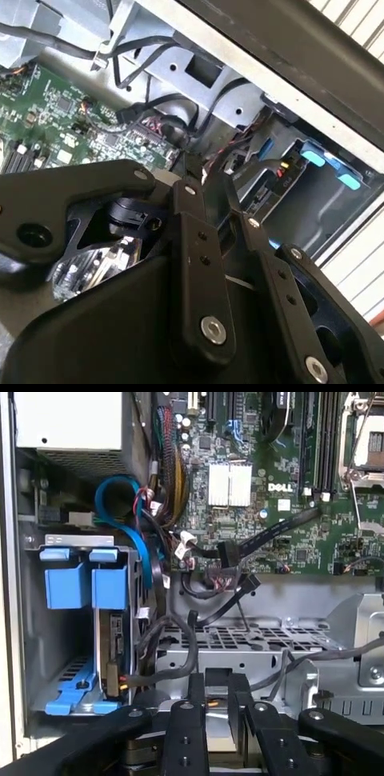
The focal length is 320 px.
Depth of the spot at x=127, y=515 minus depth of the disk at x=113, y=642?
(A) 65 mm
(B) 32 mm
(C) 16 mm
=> (A)
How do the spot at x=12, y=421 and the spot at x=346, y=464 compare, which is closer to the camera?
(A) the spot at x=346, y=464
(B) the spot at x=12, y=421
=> (B)
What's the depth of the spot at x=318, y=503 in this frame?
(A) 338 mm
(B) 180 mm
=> (A)
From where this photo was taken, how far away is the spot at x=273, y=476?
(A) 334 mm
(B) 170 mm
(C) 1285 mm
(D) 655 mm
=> (A)
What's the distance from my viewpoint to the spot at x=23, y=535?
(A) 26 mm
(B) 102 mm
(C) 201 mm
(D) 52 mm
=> (C)
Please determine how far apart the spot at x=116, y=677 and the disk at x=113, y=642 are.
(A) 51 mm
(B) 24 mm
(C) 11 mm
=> (B)
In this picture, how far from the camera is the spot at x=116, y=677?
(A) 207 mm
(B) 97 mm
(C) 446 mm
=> (A)
